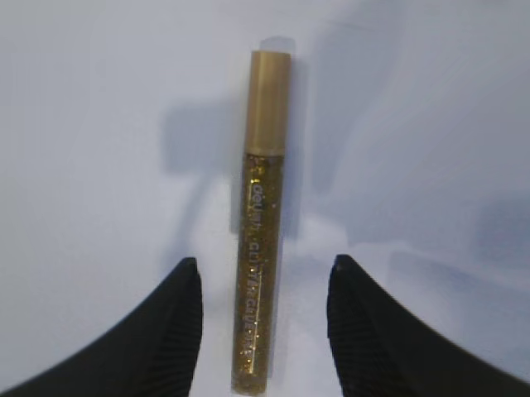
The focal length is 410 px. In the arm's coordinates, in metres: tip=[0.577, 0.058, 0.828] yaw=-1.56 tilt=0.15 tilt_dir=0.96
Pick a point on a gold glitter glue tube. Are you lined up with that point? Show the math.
Gold glitter glue tube: pixel (261, 249)
Where the gripper would land: (267, 242)
Gap right in the image ~ -0.002 m
Gap up in the image ~ -0.002 m
Image right, in the arm's axes = (cos(yaw), sin(yaw)) = (cos(-1.56), sin(-1.56)) = (0.011, -1.000)
Image up, in the arm's axes = (-sin(yaw), cos(yaw)) = (1.000, 0.011)
Move = gap right * image right + gap up * image up = -0.002 * (0.011, -1.000) + (-0.002) * (1.000, 0.011) = (-0.002, 0.002) m
Target = tip + move = (0.577, 0.058) + (-0.002, 0.002) = (0.575, 0.060) m
Length of the move = sqrt((-0.002)**2 + 0.002**2) = 0.003 m
Lined up (within 0.02 m)? 0.003 < 0.02, so yes
